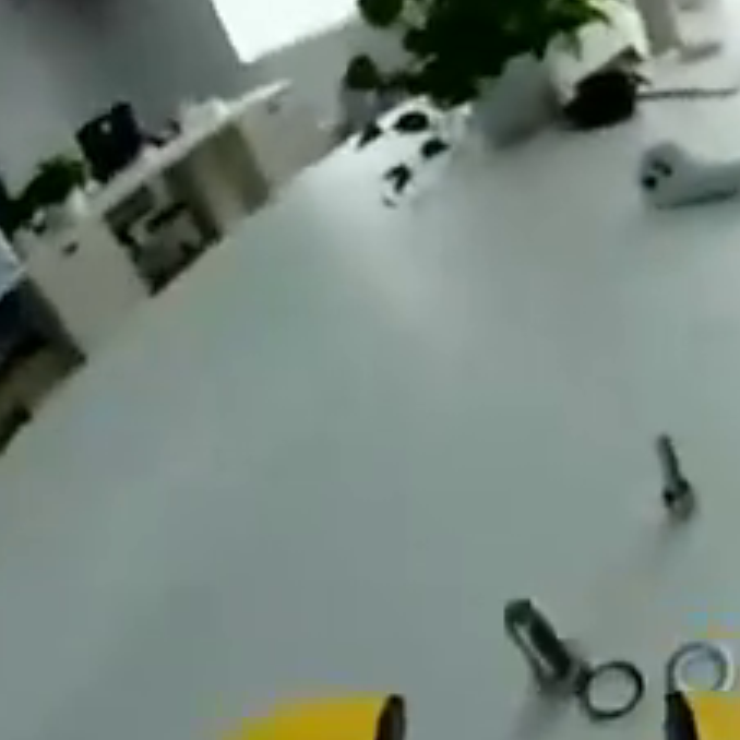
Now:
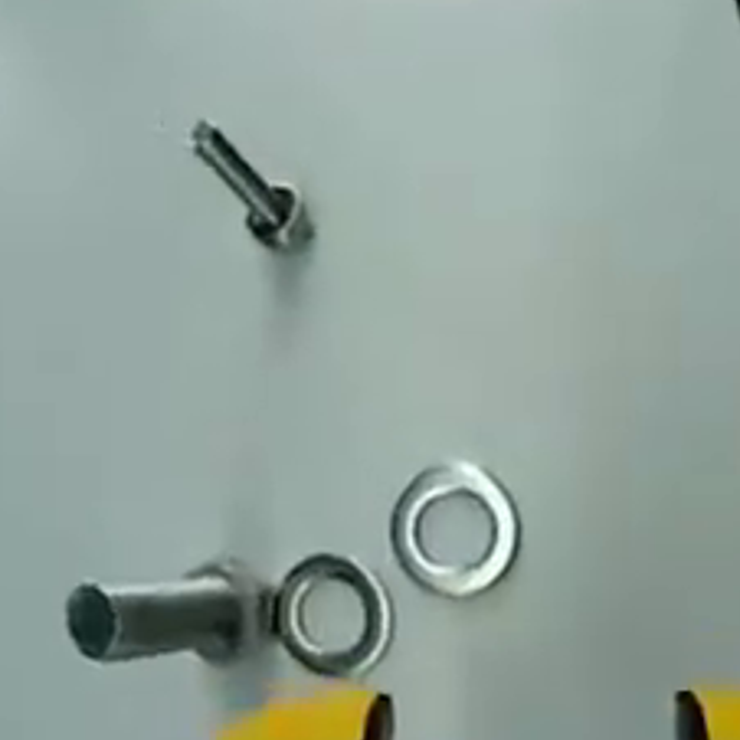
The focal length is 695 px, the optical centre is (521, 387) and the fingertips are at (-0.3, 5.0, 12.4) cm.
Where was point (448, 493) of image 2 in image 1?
[708, 657]
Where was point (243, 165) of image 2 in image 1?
[673, 461]
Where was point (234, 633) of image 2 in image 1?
[560, 676]
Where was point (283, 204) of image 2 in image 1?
[682, 489]
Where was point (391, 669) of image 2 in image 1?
[632, 729]
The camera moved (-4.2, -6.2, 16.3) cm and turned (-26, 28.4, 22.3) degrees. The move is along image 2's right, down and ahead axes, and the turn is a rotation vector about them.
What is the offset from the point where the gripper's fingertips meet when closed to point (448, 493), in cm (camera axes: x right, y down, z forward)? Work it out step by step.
In image 1: (708, 657)
Lens distortion: too large to triangulate
Estimated depth ≈ 19.2 cm
Right of the camera = (x - centre x) × depth / focal length = (448 - 521) × 19.2 / 695 = -2.0 cm
Down from the camera = (y - centre y) × depth / focal length = (493 - 387) × 19.2 / 695 = 2.9 cm
From the fingertips = (right, down, depth) - fingertips = (-2.0, 2.9, 19.2) - (-0.3, 5.0, 12.4) = (-1.7, -2.1, 6.8) cm
Between the fingers? no
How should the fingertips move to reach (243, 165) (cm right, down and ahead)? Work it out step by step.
In image 1: (673, 461)
Lens distortion: too large to triangulate
Estimated depth ≈ 18.0 cm
Right of the camera ≈ -7.9 cm
Down from the camera ≈ -6.3 cm
From the fingertips = (right, down, depth) - fingertips = (-7.9, -6.3, 18.0) - (-0.3, 5.0, 12.4) = (-7.6, -11.3, 5.6) cm
Between the fingers? no
